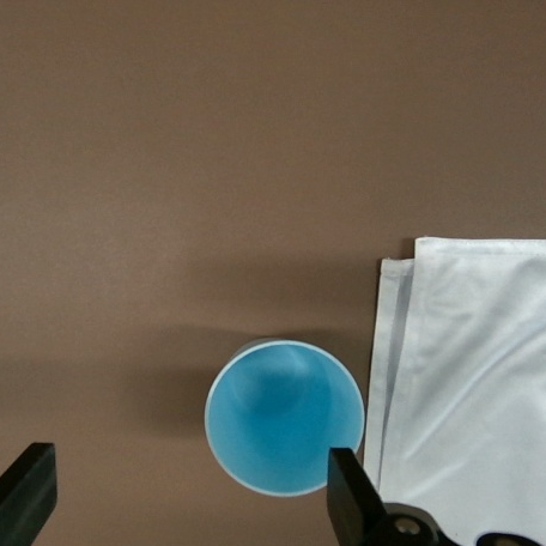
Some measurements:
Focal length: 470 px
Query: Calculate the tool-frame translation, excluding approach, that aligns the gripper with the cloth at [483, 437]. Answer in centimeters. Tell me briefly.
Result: It's 18.3cm right and 4.6cm down in the gripper's frame.
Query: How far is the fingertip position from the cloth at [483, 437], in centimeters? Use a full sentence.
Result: From the end effector fingertips to the cloth at [483, 437] it is 23.4cm.
